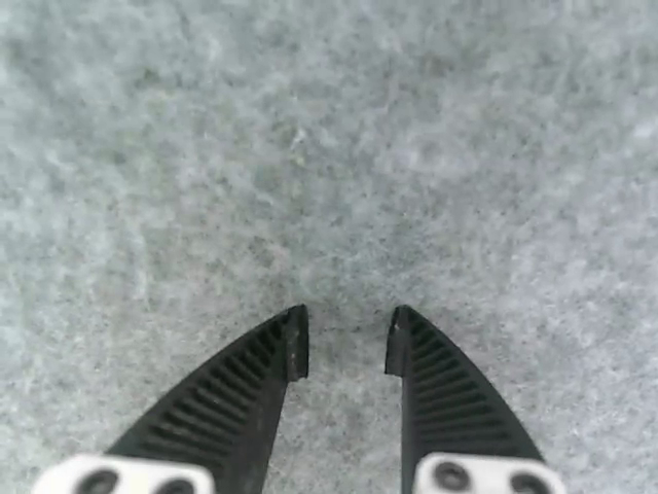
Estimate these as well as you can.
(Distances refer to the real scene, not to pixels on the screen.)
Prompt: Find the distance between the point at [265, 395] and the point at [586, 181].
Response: 0.085 m

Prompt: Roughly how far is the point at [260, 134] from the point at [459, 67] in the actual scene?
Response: 0.044 m

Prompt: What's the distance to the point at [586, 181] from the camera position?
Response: 0.106 m

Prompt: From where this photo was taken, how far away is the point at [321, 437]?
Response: 0.123 m

